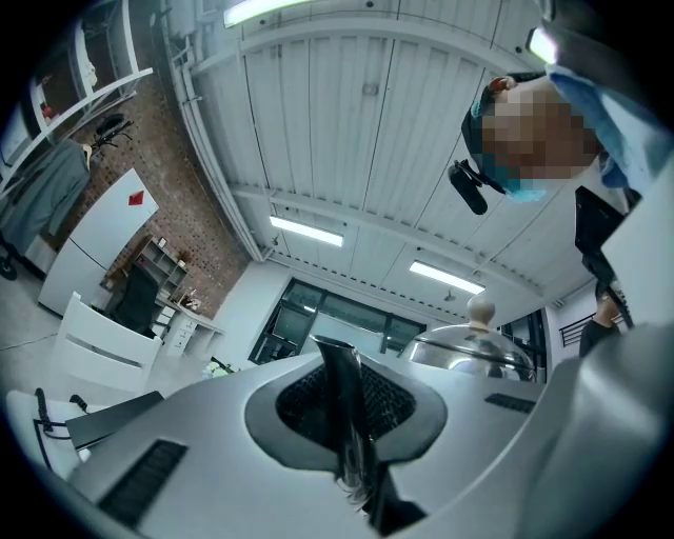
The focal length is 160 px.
Compare pixel (354, 296) with pixel (324, 242): which one is closer to the camera?
pixel (324, 242)

Work out how far pixel (265, 286) is from the camera's viewpoint. [m] Digits only.
3.48

From this vantage point, how far off is pixel (385, 253), in m? Digits only.
2.55

